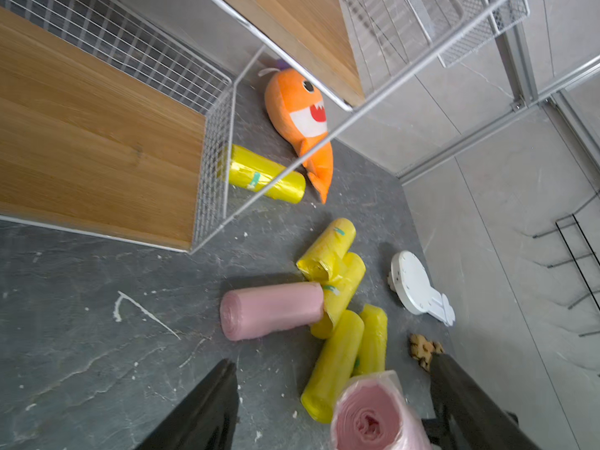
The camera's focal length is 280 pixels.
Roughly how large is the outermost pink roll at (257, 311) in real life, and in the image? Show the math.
Actual span ≈ 13.1 cm
Edges: (221, 317), (323, 303)
Apparent span = √((323 − 221)² + (317 − 303)²) = 103 px
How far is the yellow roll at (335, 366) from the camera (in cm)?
35.8
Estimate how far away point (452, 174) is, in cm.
90.7
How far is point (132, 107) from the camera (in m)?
0.319
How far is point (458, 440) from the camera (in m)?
0.080
